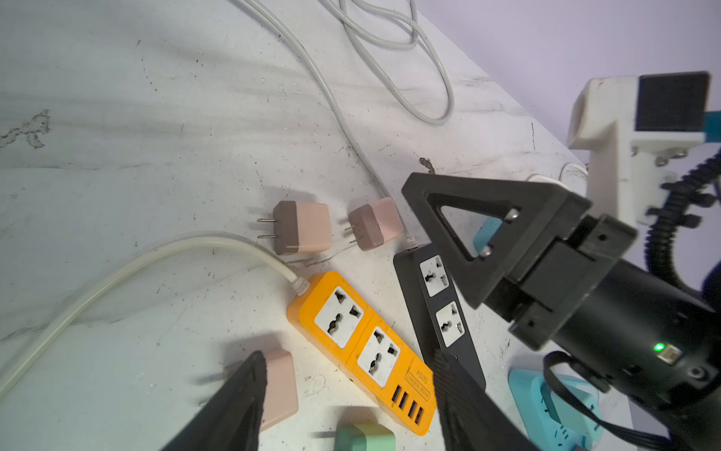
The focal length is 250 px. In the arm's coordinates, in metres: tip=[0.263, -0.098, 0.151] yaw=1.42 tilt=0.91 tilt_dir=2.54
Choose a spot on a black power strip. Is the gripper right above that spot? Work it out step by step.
Black power strip: pixel (436, 308)
Where the gripper would land: (268, 339)
Offset right in the picture ≈ 0.162 m
Offset up in the picture ≈ 0.022 m
Picture right, in the arm's axes = (cos(yaw), sin(yaw)) = (cos(1.42), sin(1.42)) = (0.150, 0.989)
Picture up, in the arm's axes = (-sin(yaw), cos(yaw)) = (-0.989, 0.150)
Move = offset right × picture right + offset up × picture up = 0.162 × (0.150, 0.989) + 0.022 × (-0.989, 0.150) = (0.003, 0.164) m
Target = tip + move = (0.263, -0.098) + (0.003, 0.164) = (0.266, 0.066) m
Distance to move = √(0.003² + 0.164²) = 0.164 m
Lined up (within 0.02 m)? 0.164 ≥ 0.02, so no
